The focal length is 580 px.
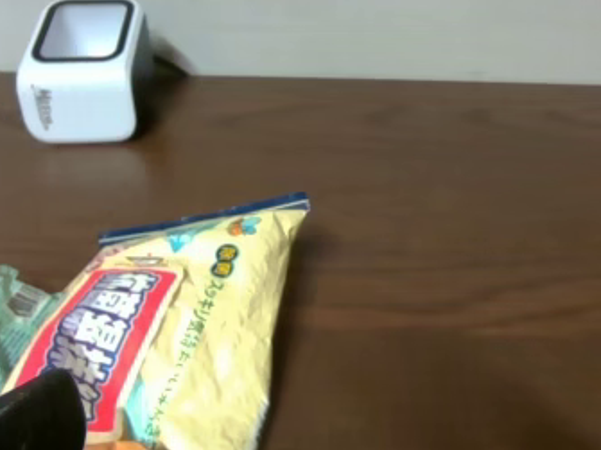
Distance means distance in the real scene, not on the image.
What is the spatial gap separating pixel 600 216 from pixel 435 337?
0.167m

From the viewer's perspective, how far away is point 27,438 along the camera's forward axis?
0.275 ft

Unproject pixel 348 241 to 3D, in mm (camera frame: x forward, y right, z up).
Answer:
(374, 32, -10)

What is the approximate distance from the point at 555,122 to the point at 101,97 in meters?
0.379

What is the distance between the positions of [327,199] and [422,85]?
0.222 meters

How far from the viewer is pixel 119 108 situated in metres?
0.475

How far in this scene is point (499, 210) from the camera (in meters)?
0.391

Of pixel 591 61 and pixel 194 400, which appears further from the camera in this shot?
pixel 591 61

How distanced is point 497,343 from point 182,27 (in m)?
0.434

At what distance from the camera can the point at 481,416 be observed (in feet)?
0.858

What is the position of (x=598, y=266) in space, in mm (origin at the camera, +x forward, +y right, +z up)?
(338, 182, -25)

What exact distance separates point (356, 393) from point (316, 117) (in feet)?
0.975

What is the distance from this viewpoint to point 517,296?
322mm

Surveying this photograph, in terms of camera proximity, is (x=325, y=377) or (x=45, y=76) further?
(x=45, y=76)

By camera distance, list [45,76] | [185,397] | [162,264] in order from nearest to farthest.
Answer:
[185,397] → [162,264] → [45,76]

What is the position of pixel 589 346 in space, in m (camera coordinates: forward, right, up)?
(0.289, 0.150, -0.064)

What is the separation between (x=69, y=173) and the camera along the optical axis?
0.463 metres

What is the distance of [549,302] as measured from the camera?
317 mm

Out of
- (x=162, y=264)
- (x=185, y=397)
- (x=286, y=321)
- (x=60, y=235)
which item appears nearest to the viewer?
(x=185, y=397)

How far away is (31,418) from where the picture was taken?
8.6 cm

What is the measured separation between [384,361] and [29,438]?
226 millimetres

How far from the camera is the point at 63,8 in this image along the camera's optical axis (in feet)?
1.681

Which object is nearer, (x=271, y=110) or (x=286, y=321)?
(x=286, y=321)
